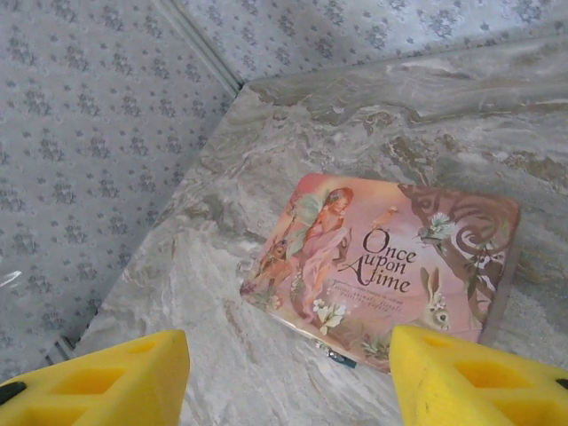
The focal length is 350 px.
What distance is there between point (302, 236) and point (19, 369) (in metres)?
0.673

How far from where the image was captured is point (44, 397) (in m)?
0.061

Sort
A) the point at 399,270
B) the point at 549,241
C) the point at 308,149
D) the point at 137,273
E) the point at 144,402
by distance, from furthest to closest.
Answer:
the point at 137,273, the point at 308,149, the point at 549,241, the point at 399,270, the point at 144,402

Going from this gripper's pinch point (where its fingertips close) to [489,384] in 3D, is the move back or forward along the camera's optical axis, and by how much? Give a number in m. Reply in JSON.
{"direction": "back", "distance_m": 0.021}

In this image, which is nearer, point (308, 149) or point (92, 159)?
point (308, 149)

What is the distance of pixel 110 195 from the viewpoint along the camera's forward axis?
758 millimetres

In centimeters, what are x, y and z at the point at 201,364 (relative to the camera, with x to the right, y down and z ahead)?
(-11.8, 21.3, 48.7)

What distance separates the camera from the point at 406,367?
0.083m

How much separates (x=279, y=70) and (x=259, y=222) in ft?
1.418

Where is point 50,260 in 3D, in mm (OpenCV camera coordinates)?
(-473, 95, 690)

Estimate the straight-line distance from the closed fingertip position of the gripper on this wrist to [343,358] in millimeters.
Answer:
287

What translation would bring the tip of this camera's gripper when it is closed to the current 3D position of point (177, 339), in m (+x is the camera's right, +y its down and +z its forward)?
(-0.028, -0.004, -0.006)

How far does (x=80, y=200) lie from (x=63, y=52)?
0.286m

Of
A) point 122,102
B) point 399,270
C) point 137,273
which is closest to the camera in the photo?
point 399,270

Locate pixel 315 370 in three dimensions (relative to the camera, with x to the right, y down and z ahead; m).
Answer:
(0.035, 0.180, 0.396)

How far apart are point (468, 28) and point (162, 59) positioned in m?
0.630

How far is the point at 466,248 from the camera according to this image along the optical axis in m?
0.293

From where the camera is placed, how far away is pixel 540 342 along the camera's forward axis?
302 mm

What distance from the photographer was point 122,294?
680 mm

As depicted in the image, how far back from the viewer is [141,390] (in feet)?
0.219

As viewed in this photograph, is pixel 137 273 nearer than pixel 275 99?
Yes

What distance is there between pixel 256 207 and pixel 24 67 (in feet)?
1.602

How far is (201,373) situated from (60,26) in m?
0.674

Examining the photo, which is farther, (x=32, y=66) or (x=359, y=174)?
(x=32, y=66)

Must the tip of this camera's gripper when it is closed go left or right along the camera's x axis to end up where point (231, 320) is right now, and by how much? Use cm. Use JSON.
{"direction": "left", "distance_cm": 7.9}

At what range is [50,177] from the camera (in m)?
0.670

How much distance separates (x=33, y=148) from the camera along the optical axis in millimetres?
643
